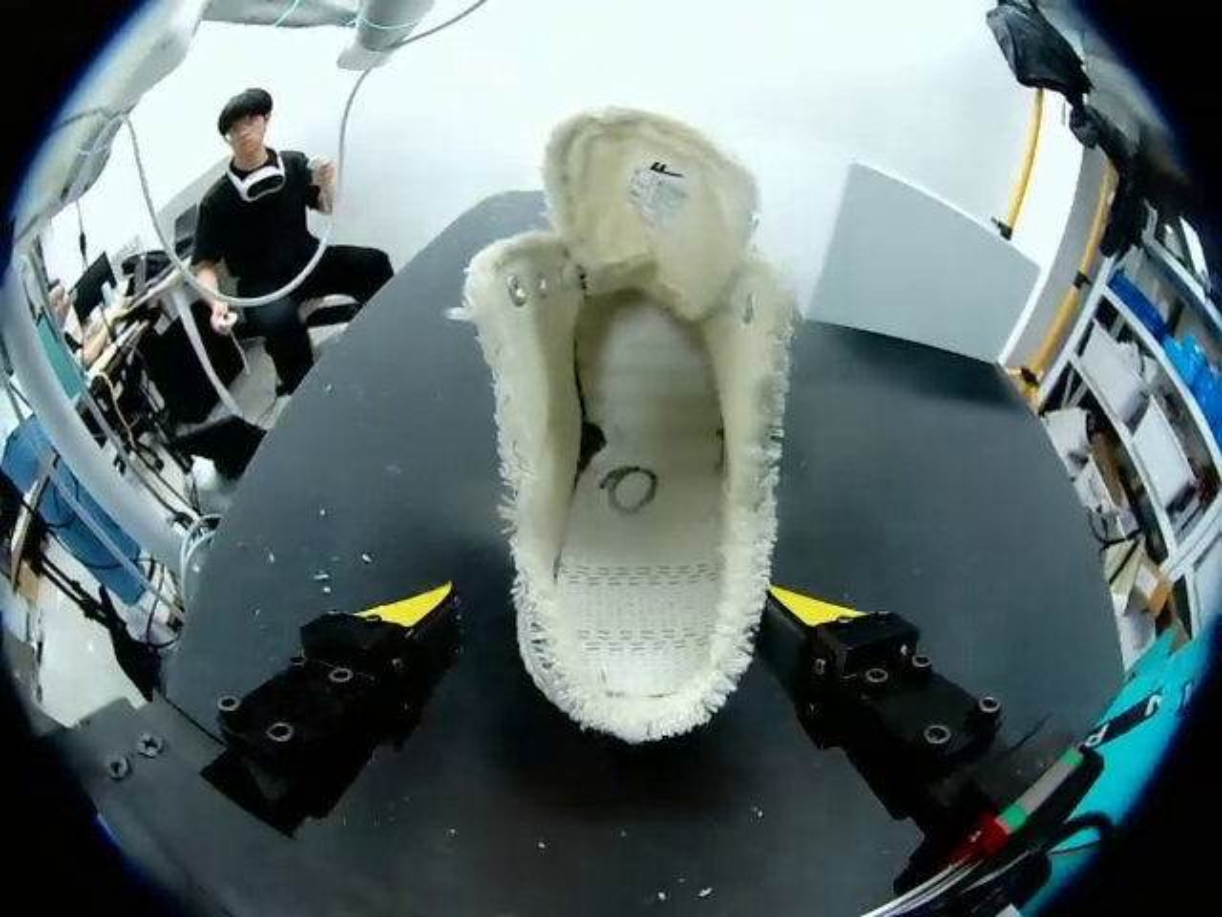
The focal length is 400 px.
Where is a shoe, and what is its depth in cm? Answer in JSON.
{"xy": [629, 459], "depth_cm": 17.3}
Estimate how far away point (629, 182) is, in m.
0.136
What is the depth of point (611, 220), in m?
0.147
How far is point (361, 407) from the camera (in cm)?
20.5
